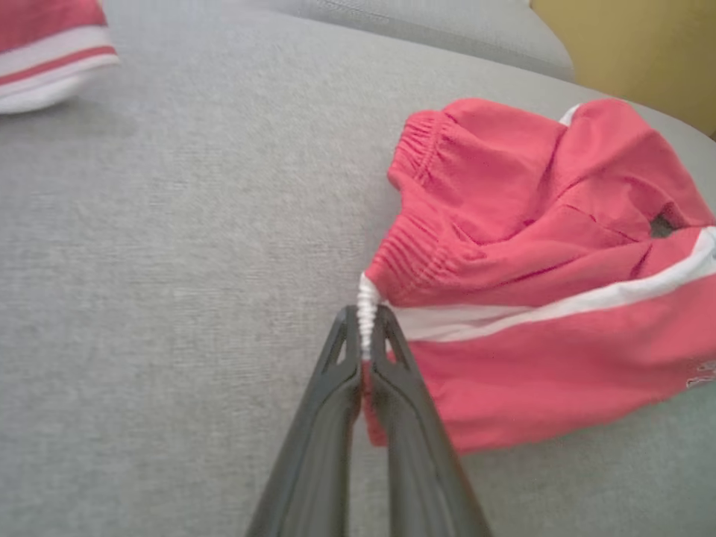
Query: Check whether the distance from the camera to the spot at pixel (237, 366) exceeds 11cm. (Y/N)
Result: Y
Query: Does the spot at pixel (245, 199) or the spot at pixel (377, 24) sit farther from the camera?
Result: The spot at pixel (377, 24) is more distant.
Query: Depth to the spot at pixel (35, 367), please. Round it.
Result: Approximately 12cm.
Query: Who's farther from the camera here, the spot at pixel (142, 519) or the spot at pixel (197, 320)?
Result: The spot at pixel (197, 320) is further away.
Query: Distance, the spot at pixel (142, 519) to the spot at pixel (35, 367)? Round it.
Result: They're about 6cm apart.
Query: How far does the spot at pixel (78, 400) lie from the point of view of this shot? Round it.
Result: About 12cm from the camera.
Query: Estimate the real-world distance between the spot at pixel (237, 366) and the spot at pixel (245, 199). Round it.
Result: Straight line: 8cm.
